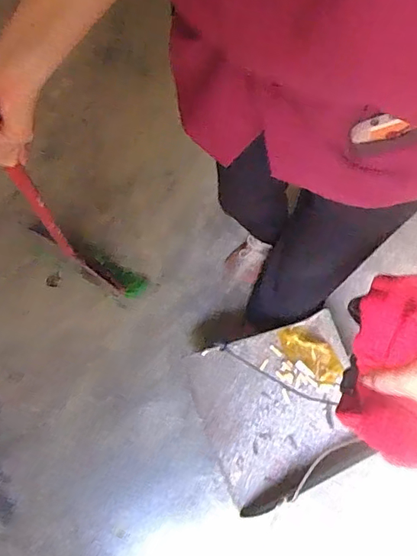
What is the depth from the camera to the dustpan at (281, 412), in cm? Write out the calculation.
Opposite edges: (211, 343), (278, 507)
Real span across the line of sight ≈ 36.7 cm
Apparent span = √((278 − 211)² + (507 − 343)²) = 177 px
Focal length ≈ 470 px
Depth = focal length × real span / apparent span = 470 × 36.7 / 177 = 97.5 cm
